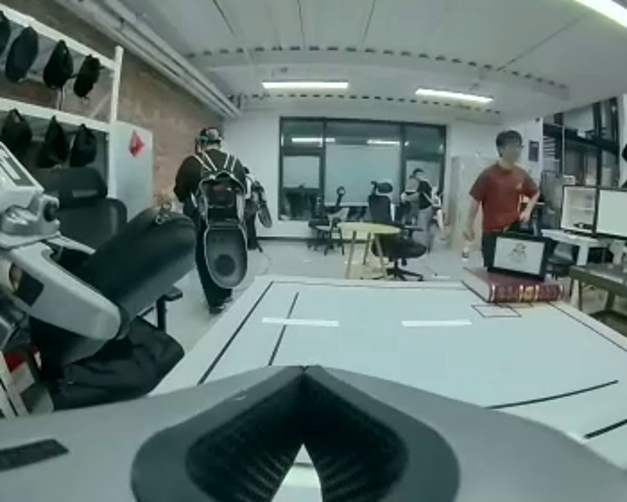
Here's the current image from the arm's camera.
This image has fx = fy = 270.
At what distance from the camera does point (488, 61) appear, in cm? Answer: 278.4 cm.
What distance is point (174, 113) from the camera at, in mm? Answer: 3225 mm.
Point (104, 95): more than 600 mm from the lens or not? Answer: Yep.
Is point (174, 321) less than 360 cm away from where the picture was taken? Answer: Yep.
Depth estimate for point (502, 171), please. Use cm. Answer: 193.7 cm.
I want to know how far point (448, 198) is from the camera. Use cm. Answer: 494.0 cm.
